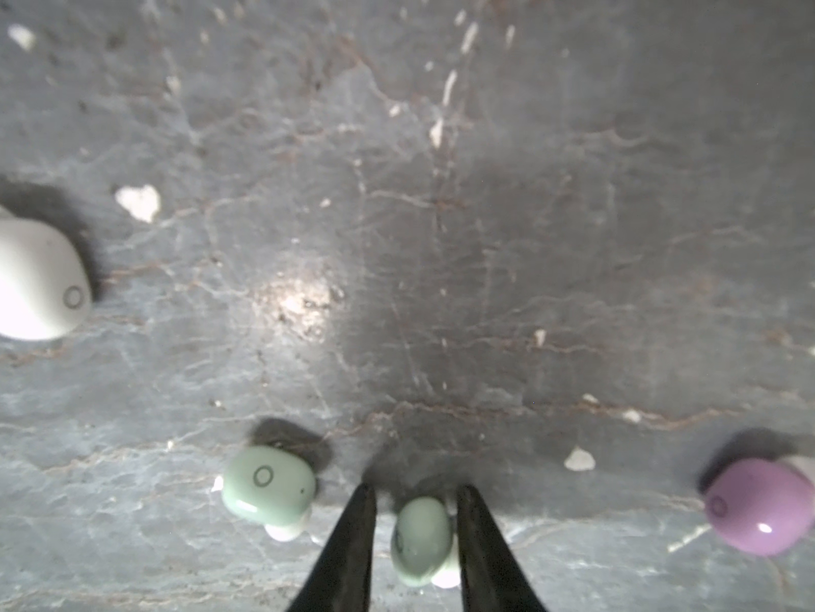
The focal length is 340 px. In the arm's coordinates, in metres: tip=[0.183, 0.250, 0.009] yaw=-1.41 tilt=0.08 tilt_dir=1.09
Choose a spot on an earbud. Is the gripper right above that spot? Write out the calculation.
Earbud: pixel (21, 277)
Where the gripper would land: (413, 502)
Offset right in the picture ≈ -0.070 m
Offset up in the picture ≈ 0.064 m
Picture right, in the arm's axes = (cos(yaw), sin(yaw)) = (cos(-1.41), sin(-1.41)) = (0.160, -0.987)
Picture up, in the arm's axes = (-sin(yaw), cos(yaw)) = (0.987, 0.160)
Move = offset right × picture right + offset up × picture up = -0.070 × (0.160, -0.987) + 0.064 × (0.987, 0.160) = (0.052, 0.079) m
New position = tip + move = (0.183, 0.250) + (0.052, 0.079) = (0.235, 0.329) m
Distance to move = √(0.052² + 0.079²) = 0.095 m
Lined up (within 0.02 m)? 0.095 ≥ 0.02, so no
